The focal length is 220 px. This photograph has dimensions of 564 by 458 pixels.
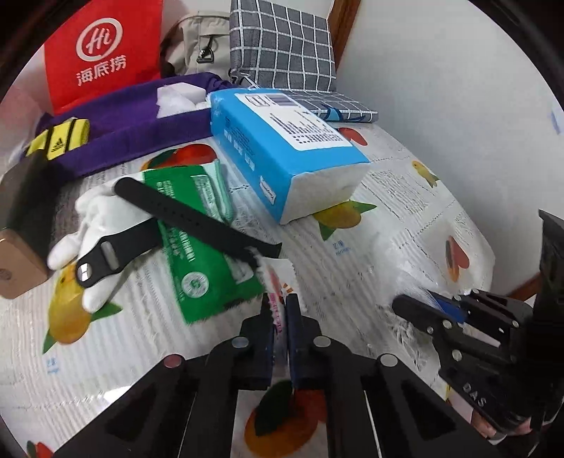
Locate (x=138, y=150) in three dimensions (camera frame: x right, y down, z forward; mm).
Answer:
(-150, -101, 181)

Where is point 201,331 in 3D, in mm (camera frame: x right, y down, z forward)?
(-47, 52, 118)

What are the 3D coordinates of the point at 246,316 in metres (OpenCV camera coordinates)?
(-0.020, 0.045, 0.129)

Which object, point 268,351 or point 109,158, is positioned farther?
point 109,158

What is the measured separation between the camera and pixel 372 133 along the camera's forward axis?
0.343m

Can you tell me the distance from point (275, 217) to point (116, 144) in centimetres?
18.5

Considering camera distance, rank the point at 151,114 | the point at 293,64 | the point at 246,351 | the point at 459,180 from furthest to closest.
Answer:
1. the point at 459,180
2. the point at 293,64
3. the point at 151,114
4. the point at 246,351

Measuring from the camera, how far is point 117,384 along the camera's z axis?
0.274 feet

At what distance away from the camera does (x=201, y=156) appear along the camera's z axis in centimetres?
20.5

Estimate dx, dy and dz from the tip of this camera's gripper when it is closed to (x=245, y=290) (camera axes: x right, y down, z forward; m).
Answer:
(-0.021, -0.005, 0.006)

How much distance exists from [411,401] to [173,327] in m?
0.127

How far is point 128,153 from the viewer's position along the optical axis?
17.6 cm

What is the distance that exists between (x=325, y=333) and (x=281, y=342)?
0.045 metres

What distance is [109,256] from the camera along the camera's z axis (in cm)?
10.9

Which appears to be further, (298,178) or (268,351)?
(298,178)

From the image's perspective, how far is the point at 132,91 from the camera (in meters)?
0.240

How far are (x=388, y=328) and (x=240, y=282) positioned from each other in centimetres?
11.7

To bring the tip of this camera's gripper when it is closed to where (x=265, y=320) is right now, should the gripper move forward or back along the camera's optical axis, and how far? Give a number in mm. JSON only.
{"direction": "back", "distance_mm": 35}

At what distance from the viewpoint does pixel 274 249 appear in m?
0.155

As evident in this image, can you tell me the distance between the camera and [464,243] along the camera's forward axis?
23.2cm

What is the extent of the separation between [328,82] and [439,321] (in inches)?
20.28

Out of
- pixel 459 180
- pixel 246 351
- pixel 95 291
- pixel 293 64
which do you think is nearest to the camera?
pixel 246 351

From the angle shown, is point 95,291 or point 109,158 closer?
point 95,291

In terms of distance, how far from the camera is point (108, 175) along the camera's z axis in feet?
0.545

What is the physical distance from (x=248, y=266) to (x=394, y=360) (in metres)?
0.108

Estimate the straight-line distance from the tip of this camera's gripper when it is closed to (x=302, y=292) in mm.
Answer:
22

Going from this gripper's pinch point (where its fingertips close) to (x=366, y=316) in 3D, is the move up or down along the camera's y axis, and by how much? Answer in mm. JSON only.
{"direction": "down", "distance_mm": 19}
